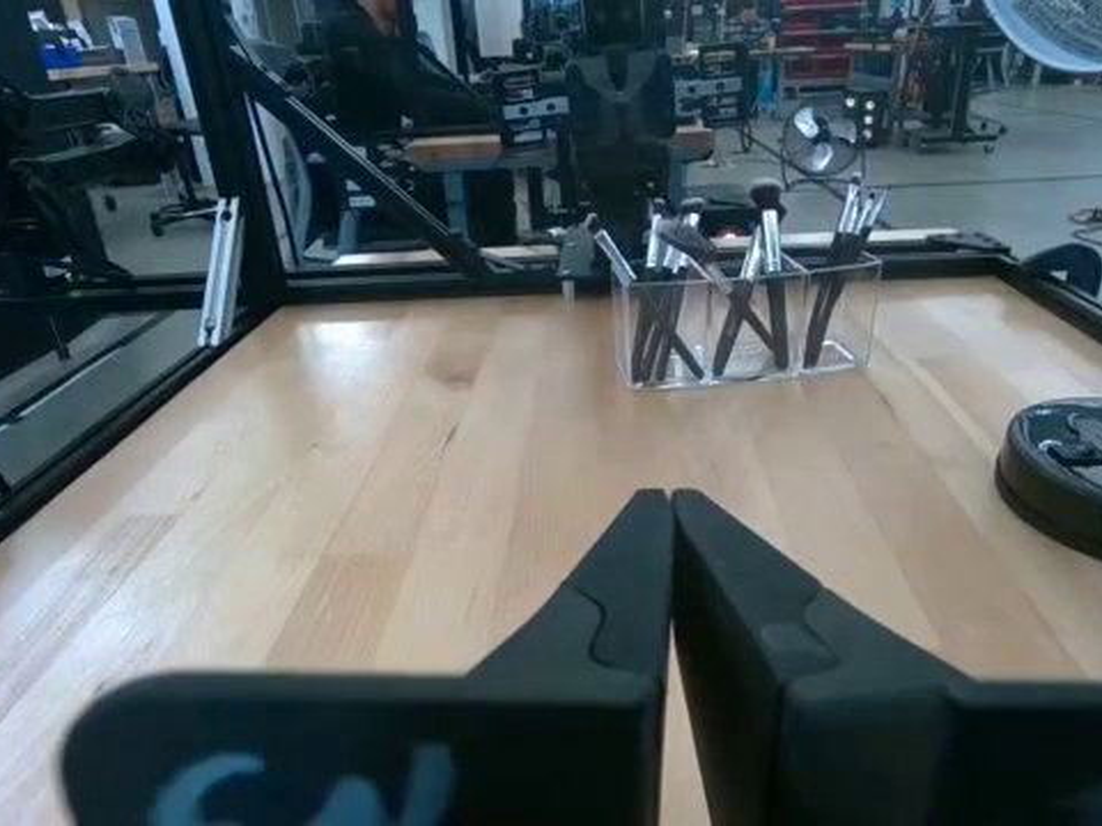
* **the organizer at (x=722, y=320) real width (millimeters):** 71
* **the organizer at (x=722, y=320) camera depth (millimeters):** 536
